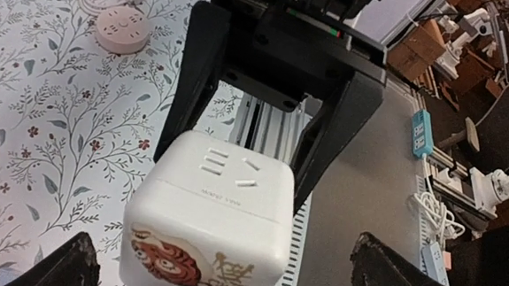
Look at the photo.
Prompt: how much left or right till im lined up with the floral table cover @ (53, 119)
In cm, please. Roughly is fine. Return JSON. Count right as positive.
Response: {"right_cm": -25}

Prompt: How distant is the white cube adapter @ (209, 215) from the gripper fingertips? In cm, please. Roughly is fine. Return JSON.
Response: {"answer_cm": 2}

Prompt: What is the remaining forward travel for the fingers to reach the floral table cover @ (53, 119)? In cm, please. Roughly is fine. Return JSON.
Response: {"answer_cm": 29}

